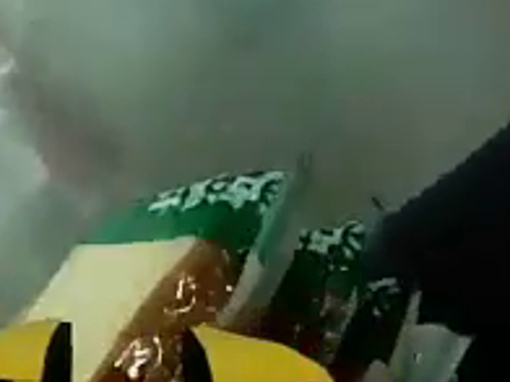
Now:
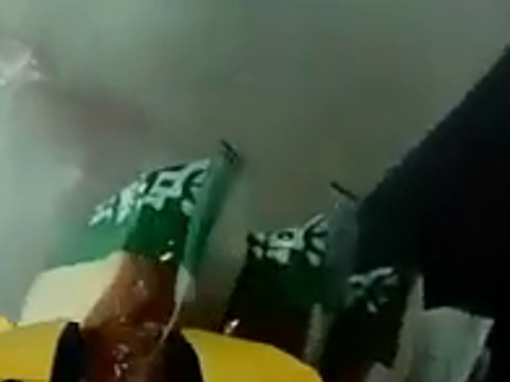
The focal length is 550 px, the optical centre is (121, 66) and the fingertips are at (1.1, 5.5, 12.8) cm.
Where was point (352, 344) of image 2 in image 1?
[357, 342]
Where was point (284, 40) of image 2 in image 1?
[264, 91]
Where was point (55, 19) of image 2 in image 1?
[50, 30]
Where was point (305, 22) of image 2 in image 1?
[287, 78]
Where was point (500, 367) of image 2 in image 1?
out of view
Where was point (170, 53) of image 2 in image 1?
[155, 84]
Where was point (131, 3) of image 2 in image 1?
[128, 29]
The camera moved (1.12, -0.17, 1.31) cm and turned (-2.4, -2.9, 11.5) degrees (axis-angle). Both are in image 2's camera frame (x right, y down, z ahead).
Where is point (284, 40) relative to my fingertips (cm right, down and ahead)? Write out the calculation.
Same point in image 1: (264, 91)
Lens distortion: too large to triangulate
Depth by eye ≈ 34.1 cm
Right of the camera ≈ 10.4 cm
Down from the camera ≈ -1.7 cm
From the fingertips = (right, down, depth) - fingertips = (10.4, -1.7, 34.1) - (1.1, 5.5, 12.8) = (9.3, -7.2, 21.3) cm
Between the fingers? no
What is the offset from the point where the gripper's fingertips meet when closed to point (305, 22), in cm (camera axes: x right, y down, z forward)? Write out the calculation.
Same point in image 1: (287, 78)
Lens distortion: too large to triangulate
Depth by eye ≈ 33.3 cm
Right of the camera ≈ 11.6 cm
Down from the camera ≈ -2.8 cm
From the fingertips = (right, down, depth) - fingertips = (11.6, -2.8, 33.3) - (1.1, 5.5, 12.8) = (10.5, -8.3, 20.5) cm
Between the fingers? no
